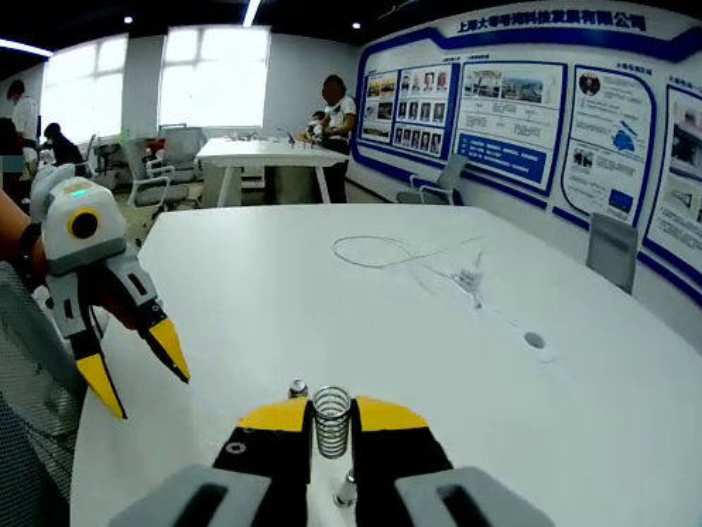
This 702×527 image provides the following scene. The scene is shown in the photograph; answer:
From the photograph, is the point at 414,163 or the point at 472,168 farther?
the point at 414,163

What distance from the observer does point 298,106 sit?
417.9 cm

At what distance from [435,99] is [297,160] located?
1821 millimetres

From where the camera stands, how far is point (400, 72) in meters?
3.280

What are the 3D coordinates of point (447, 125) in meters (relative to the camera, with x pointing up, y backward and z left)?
(1.431, -2.758, -1.017)

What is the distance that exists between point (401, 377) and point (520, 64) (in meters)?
2.678

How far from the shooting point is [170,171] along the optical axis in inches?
93.99

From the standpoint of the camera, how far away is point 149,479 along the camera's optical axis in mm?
152

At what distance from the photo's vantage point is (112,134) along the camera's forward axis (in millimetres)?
3164

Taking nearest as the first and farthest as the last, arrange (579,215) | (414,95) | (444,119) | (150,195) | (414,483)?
(414,483) → (579,215) → (150,195) → (444,119) → (414,95)

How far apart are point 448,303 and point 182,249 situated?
19.82 inches

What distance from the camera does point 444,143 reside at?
9.353 ft

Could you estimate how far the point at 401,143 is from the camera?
351.9cm

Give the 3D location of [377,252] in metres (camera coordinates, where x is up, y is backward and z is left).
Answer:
(0.023, -0.621, -0.056)

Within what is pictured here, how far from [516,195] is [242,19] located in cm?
440.7

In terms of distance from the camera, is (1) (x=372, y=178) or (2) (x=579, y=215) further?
(1) (x=372, y=178)

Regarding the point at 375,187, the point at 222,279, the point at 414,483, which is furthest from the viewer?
the point at 375,187

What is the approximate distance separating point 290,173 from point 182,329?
8.704 ft

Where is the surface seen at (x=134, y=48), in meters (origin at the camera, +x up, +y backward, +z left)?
(3.300, -2.725, 3.226)

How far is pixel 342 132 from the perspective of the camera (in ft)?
8.394

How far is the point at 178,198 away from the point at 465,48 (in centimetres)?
309.3

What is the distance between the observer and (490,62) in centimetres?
204.7

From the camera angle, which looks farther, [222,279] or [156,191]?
[156,191]
